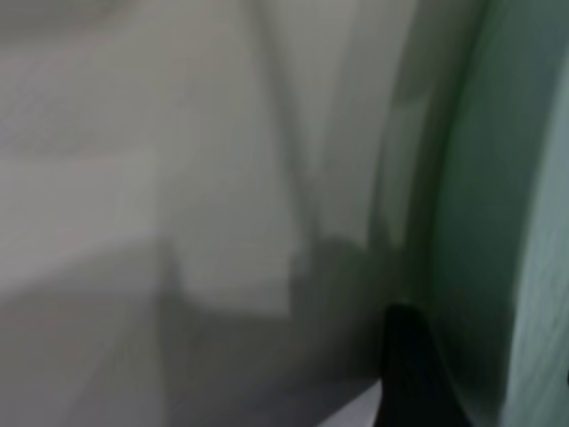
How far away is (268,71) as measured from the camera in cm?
9.2
